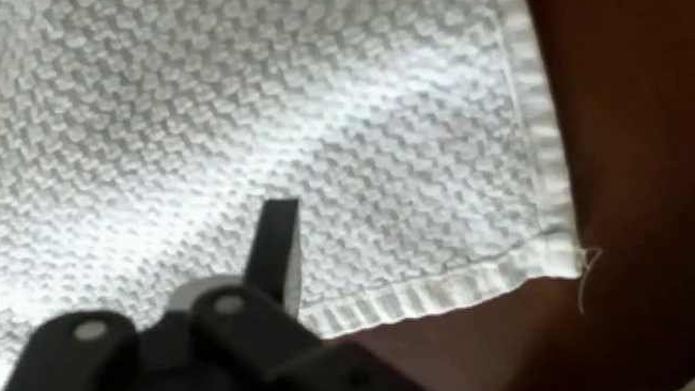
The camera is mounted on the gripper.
how far away is the surface at (496,118) from the camera in this shot
Approximately 0.173 meters.
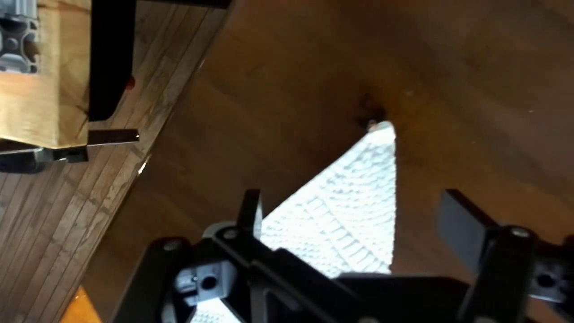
how far away is the surface at (123,104) from the camera in this shot
Approximately 1.111 meters.
